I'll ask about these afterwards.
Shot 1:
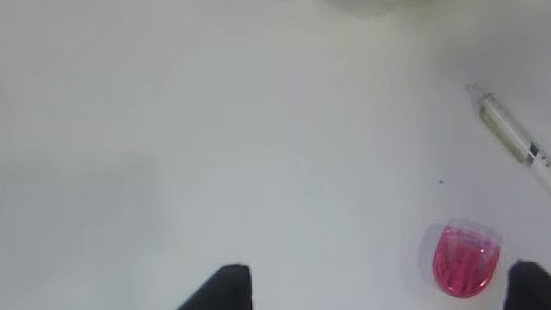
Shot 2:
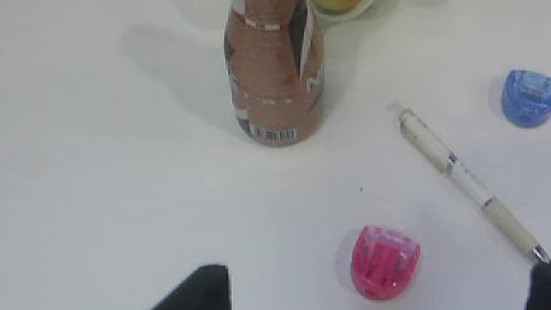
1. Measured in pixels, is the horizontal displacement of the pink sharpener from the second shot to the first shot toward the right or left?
right
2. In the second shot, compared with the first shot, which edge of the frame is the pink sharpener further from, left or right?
right
